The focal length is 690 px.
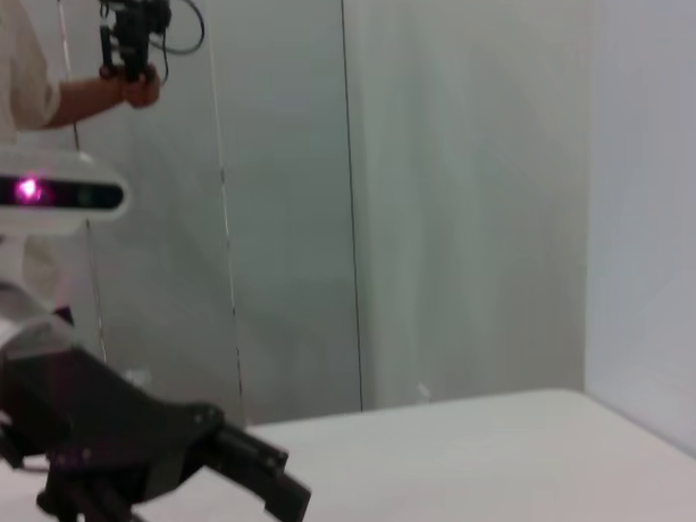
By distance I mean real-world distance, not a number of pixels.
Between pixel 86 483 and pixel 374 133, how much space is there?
1.467 meters

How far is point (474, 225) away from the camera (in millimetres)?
1275

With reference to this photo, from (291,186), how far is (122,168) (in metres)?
0.460

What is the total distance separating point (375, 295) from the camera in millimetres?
1874

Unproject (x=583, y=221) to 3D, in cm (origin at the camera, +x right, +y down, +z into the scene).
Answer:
(32.7, -5.5, 95.9)

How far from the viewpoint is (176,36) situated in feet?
6.103

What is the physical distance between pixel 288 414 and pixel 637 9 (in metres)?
1.669

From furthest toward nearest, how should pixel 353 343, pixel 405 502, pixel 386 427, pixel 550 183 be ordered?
pixel 353 343 > pixel 550 183 > pixel 386 427 > pixel 405 502

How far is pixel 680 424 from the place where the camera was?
64.1 centimetres

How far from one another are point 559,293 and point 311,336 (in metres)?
1.107

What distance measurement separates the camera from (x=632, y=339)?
691 millimetres

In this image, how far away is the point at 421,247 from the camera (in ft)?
5.010

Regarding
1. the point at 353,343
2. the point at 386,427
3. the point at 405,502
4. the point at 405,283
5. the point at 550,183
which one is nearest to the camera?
the point at 405,502

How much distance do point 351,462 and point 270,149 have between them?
4.646ft

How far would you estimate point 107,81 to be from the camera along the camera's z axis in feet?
4.447

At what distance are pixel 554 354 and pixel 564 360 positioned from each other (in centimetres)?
2.9

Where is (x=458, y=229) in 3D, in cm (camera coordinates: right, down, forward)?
(21.5, -6.1, 134.0)

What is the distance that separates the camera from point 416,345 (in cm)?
162.4

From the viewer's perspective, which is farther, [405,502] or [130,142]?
[130,142]

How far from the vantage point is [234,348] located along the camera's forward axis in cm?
201.6

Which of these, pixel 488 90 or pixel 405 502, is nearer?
pixel 405 502

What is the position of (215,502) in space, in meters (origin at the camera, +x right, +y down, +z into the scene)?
(-0.107, 0.194, 0.559)

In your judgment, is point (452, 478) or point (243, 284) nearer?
point (452, 478)
